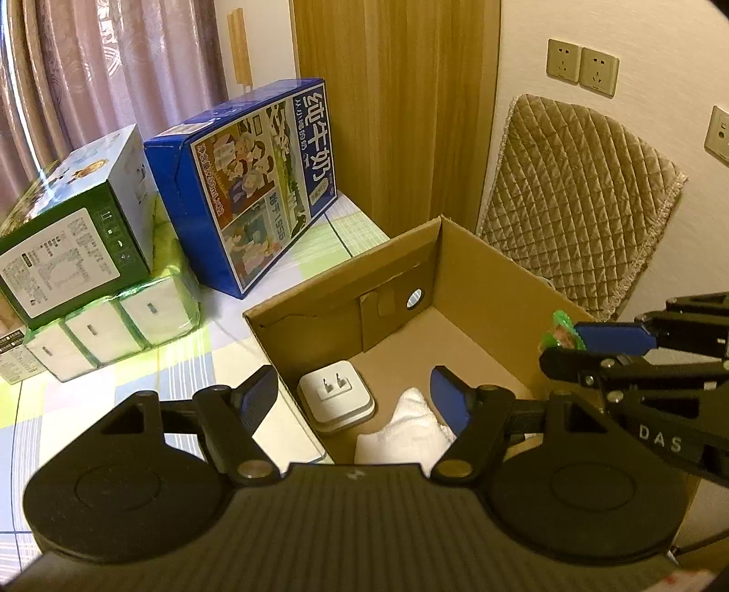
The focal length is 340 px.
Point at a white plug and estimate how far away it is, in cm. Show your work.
Location: (337, 396)
Opposite edges: (305, 412), (365, 383)
Apparent size = √((365 − 305)² + (412 − 383)²) = 67 px
Actual size ≈ 6.1 cm
Depth = focal length × actual size ÷ apparent size = 340 × 6.1 ÷ 67 = 31.0 cm
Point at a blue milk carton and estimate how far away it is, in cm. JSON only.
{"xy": [255, 186], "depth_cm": 40.3}
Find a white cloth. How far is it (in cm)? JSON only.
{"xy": [405, 432], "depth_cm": 25.8}
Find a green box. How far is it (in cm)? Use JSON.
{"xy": [68, 227], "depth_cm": 24.9}
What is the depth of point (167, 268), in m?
0.352
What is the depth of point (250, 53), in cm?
65.4
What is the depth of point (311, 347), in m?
0.313
